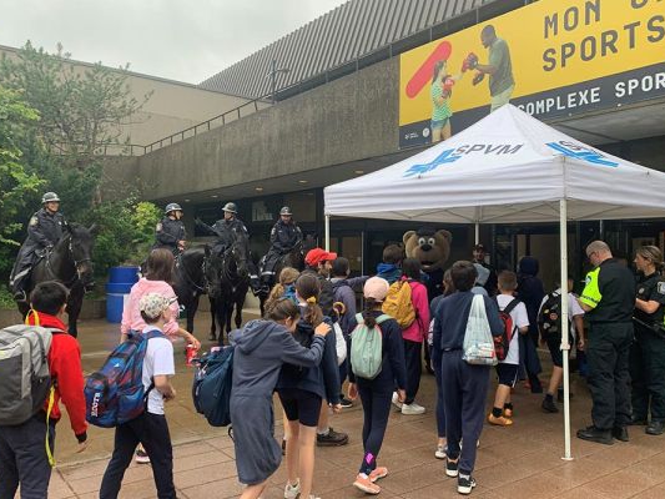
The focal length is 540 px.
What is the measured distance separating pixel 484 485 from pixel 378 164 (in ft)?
26.9

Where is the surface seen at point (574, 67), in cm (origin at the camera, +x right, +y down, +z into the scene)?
(324, -243, 736)

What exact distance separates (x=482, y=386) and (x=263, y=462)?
71.6 inches

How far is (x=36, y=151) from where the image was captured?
15.3 meters

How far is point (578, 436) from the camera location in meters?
5.31

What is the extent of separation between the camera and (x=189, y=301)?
30.6 feet

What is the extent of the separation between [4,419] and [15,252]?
47.7ft

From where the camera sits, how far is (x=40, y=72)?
18.2 metres

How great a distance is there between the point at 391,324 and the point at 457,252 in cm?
877

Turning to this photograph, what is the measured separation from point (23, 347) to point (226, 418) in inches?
48.0

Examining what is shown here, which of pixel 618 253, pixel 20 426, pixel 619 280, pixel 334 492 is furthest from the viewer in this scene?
pixel 618 253

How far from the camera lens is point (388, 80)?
33.0ft

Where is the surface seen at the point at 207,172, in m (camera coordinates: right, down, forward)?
(-4.01, -2.46, 17.34)

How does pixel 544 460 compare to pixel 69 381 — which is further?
pixel 544 460

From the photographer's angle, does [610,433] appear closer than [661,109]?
Yes

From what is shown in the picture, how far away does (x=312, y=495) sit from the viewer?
3.93 meters

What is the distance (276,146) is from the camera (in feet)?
44.2

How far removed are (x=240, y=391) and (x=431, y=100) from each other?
7159 mm

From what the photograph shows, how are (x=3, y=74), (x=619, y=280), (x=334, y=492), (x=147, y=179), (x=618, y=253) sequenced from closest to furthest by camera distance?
(x=334, y=492) < (x=619, y=280) < (x=618, y=253) < (x=3, y=74) < (x=147, y=179)

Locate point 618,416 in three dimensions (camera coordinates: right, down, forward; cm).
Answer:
(272, 159, 525)

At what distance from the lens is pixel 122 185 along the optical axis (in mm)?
21642

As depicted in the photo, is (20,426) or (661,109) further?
(661,109)

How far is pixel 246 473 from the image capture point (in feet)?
10.3
